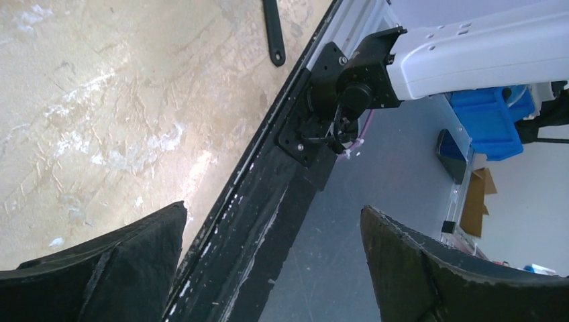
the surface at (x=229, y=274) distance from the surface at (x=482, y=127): 28.5 inches
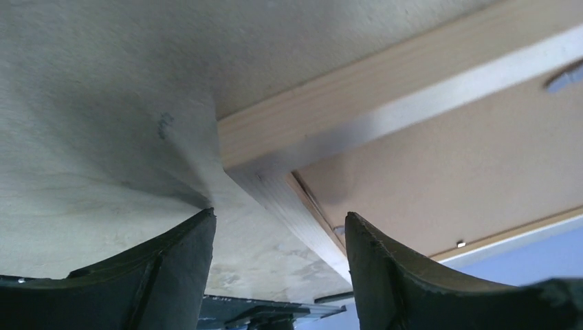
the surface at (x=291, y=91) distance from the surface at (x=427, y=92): 1.6 inches
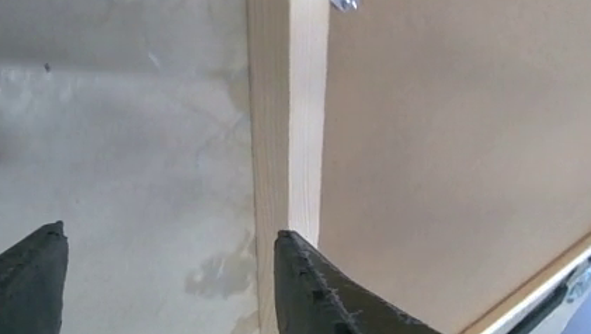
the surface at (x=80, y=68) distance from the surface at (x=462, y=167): 8.4 inches
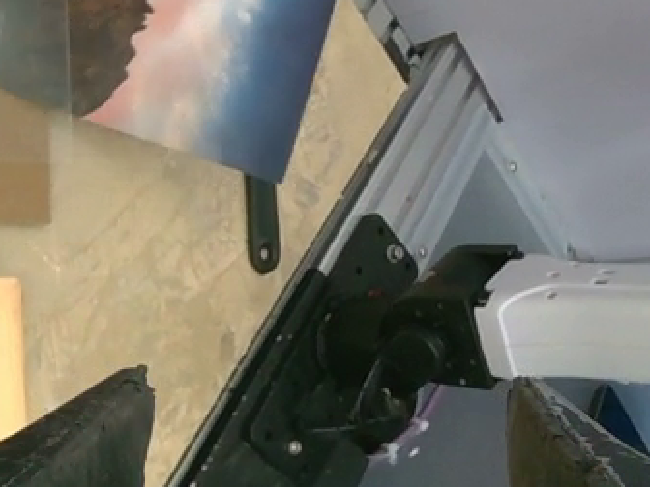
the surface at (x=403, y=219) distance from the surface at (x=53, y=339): 12.0 inches
